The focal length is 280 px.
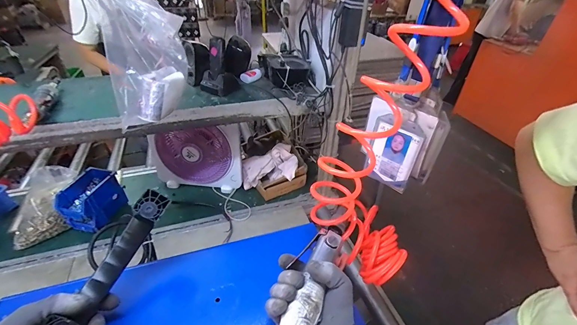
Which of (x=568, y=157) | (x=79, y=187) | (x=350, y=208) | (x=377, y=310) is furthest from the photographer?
(x=79, y=187)

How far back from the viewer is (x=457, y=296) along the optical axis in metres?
2.053

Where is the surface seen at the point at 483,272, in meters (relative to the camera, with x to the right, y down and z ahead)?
(1.431, 0.805, 2.036)

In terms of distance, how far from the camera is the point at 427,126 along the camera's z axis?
0.387 metres

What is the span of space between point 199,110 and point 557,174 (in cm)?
75.7

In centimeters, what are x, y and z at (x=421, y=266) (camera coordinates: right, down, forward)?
(107.2, 83.6, 224.4)

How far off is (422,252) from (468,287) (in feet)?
1.228

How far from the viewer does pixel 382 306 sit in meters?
0.746

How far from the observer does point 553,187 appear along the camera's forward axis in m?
0.562

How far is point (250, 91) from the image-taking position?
2.663ft

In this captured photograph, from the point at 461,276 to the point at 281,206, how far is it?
184.1 cm

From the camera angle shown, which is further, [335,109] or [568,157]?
[335,109]

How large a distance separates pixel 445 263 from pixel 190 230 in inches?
80.95

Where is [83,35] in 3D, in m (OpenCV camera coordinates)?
(-1.025, -0.636, 1.386)

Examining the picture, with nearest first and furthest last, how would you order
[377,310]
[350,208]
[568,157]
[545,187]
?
[350,208] < [568,157] < [545,187] < [377,310]

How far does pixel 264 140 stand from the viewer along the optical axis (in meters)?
1.114

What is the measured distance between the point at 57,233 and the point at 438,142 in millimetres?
1058

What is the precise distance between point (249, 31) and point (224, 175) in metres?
0.584

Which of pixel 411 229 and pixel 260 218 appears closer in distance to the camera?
pixel 260 218

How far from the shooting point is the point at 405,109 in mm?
405

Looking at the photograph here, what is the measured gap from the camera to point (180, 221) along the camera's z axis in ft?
3.016

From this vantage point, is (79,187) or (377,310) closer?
(377,310)

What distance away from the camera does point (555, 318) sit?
0.511m
